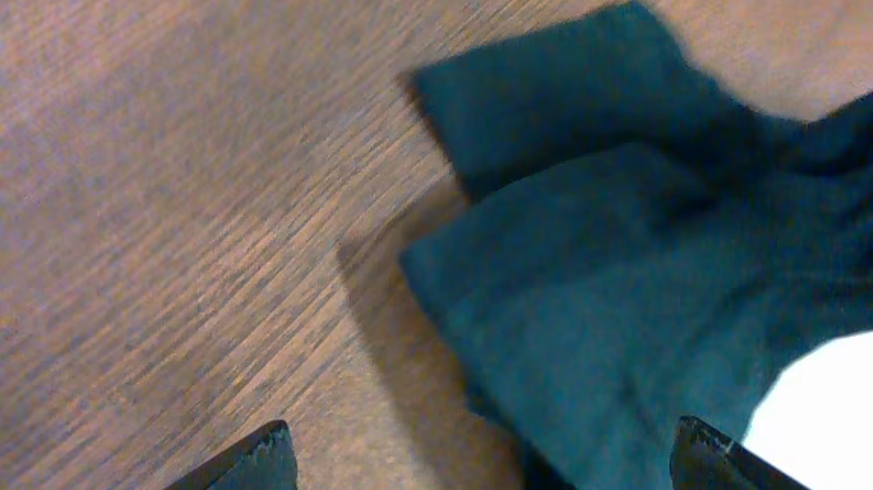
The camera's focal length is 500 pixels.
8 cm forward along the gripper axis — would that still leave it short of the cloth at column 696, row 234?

yes

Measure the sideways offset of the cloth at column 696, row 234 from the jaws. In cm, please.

8.4 right

